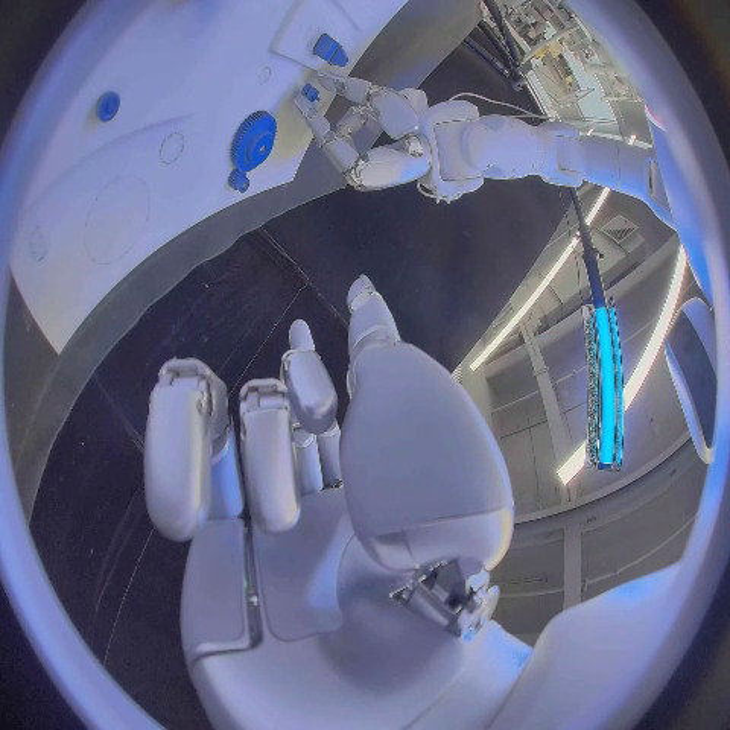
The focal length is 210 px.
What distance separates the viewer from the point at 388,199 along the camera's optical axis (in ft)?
2.370

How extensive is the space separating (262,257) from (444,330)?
960 millimetres

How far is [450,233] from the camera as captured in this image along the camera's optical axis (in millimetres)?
779

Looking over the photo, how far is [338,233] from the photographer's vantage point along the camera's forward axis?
0.807 metres

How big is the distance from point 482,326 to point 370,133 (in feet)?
3.198

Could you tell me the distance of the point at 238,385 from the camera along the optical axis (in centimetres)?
66.2

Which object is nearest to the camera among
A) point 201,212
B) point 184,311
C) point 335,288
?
point 201,212

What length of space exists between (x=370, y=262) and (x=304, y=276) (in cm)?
31.0

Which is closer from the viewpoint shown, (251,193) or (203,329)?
(251,193)

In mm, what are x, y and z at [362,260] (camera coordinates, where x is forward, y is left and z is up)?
(871, -22, 367)

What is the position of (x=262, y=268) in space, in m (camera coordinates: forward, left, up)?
(0.777, 0.401, 0.322)

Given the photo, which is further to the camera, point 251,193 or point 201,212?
point 251,193

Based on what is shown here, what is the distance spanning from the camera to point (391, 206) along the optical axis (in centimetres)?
73.5

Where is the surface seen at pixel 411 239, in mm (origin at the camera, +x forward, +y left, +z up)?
(810, -231, 430)

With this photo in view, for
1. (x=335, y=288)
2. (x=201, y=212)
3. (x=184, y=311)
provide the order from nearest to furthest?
1. (x=201, y=212)
2. (x=184, y=311)
3. (x=335, y=288)

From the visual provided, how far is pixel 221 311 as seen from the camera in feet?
2.141

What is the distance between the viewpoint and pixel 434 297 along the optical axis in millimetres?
967

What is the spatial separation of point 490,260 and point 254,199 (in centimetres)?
100.1

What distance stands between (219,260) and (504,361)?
136.32 inches

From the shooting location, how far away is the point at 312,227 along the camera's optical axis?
2.593 ft

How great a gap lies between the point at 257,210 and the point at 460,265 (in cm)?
88.7

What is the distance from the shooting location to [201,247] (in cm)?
21.5

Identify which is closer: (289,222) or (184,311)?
(184,311)
